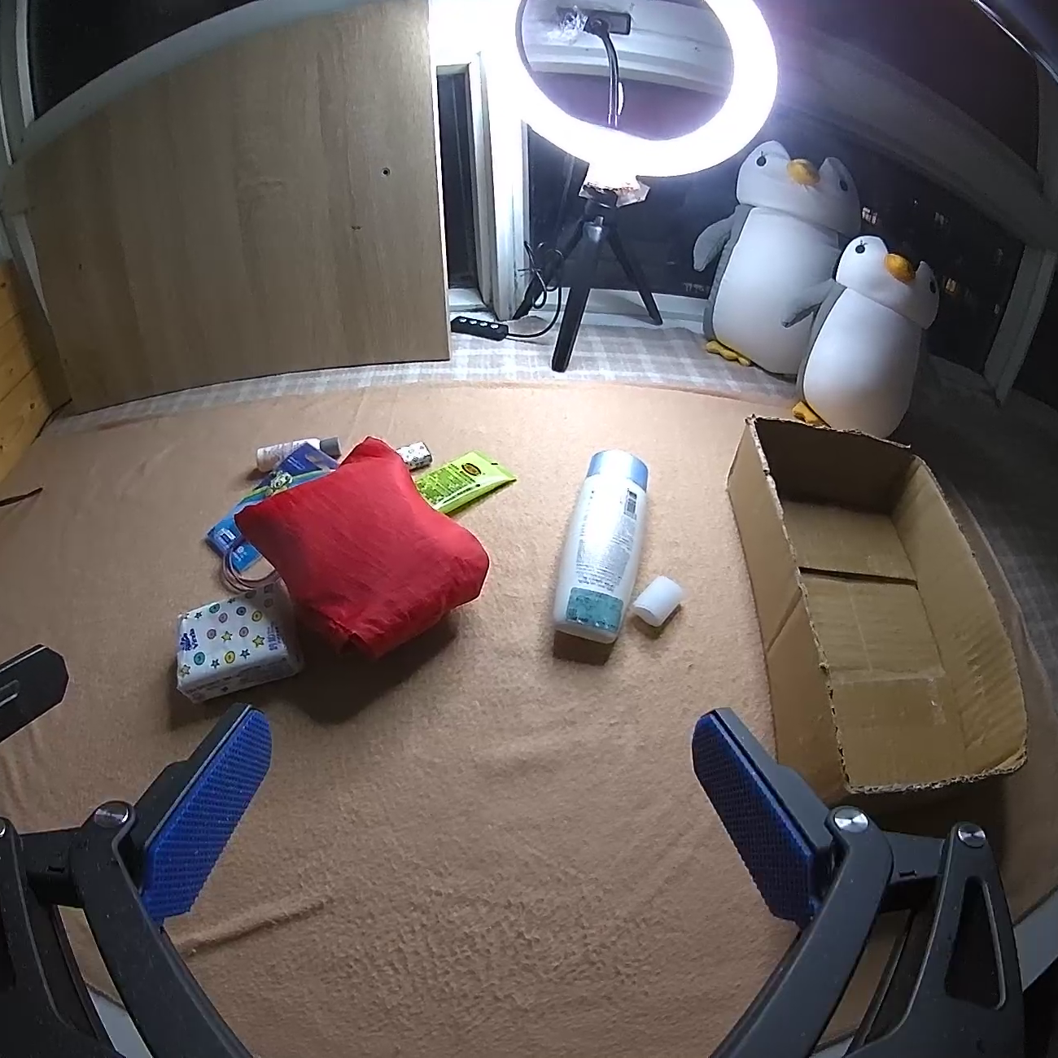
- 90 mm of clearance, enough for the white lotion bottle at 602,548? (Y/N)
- Y.
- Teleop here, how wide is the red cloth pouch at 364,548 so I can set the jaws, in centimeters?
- I'd put it at 9.4 cm.
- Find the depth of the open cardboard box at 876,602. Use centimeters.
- Approximately 27.5 cm.
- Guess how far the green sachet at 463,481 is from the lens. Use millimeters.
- Looks like 360 mm.
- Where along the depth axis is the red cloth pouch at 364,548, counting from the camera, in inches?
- I'd estimate 10.4 in.
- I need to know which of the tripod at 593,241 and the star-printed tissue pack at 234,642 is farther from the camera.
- The tripod, it's more distant.
